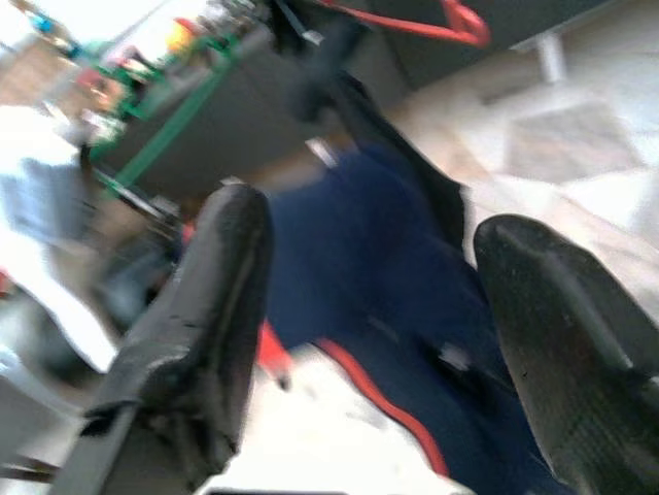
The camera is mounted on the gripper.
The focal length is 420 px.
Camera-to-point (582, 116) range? Somewhere near 985 millimeters.
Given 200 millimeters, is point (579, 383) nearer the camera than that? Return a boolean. True
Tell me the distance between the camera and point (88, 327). It's 129 millimeters away.
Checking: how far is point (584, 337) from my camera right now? Around 61 millimeters.
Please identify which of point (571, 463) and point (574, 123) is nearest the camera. Point (571, 463), I think.
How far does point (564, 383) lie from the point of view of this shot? Approximately 66 millimeters.
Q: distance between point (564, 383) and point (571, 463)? About 13 millimeters apart.
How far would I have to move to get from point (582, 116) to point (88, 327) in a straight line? Best guess: 1140 millimeters.
